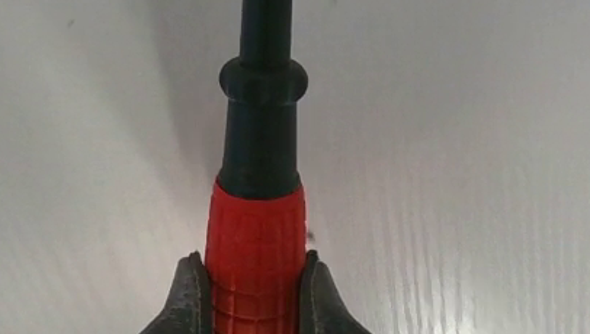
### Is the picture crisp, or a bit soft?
A bit soft and grainy

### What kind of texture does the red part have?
Raised ridges in a grid-like pattern

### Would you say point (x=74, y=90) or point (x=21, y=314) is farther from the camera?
Point (x=21, y=314)

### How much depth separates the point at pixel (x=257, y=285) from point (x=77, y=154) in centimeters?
2.9cm

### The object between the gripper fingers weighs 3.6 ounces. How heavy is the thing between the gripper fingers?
It weighs 3.6 ounces.

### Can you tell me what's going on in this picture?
Two dark gripper fingers are on either side of the red section of a long red and black object, with a pale surface behind it.

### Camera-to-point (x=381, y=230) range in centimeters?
17.0cm

